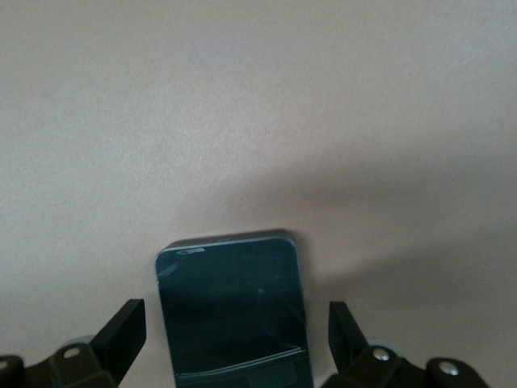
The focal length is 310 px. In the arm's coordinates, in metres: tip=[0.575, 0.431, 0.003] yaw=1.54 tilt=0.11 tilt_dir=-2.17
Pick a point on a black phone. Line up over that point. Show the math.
Black phone: pixel (235, 310)
Where the gripper would land: (239, 309)
Error right in the picture ≈ -0.002 m
Error up in the picture ≈ 0.001 m
Picture right, in the arm's axes = (cos(yaw), sin(yaw)) = (cos(1.54), sin(1.54)) = (0.031, 1.000)
Picture up, in the arm's axes = (-sin(yaw), cos(yaw)) = (-1.000, 0.031)
Move = error right × picture right + error up × picture up = -0.002 × (0.031, 1.000) + 0.001 × (-1.000, 0.031) = (-0.001, -0.002) m
Target = tip + move = (0.575, 0.431) + (-0.001, -0.002) = (0.574, 0.429) m
Distance to move = √((-0.001)² + (-0.002)²) = 0.002 m
Already lined up (within 0.02 m)? 0.002 < 0.02, so yes
